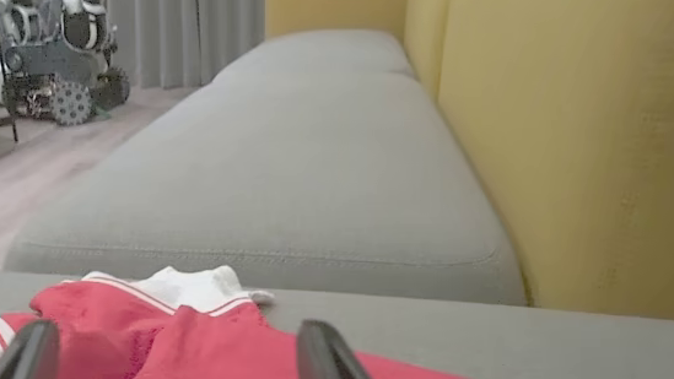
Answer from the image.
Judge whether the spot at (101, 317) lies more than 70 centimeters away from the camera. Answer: no
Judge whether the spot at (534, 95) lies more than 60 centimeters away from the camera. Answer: yes
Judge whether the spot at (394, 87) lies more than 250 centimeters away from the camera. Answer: no
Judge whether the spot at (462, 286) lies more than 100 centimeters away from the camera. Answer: no
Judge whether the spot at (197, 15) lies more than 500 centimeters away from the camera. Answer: no
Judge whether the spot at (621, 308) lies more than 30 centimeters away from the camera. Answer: yes
